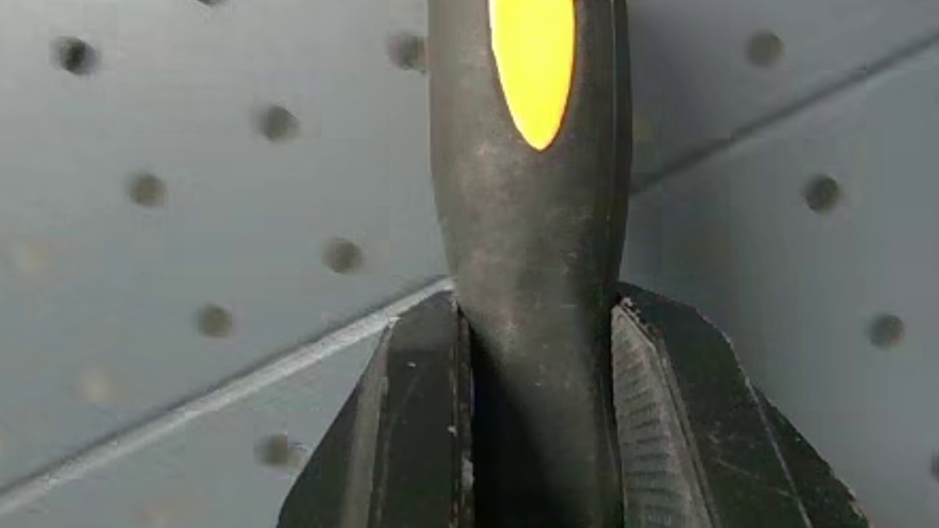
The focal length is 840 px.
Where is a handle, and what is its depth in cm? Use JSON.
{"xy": [531, 122], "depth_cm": 8.8}
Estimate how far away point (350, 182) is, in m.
0.157
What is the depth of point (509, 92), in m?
0.088
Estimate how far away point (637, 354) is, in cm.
8.0
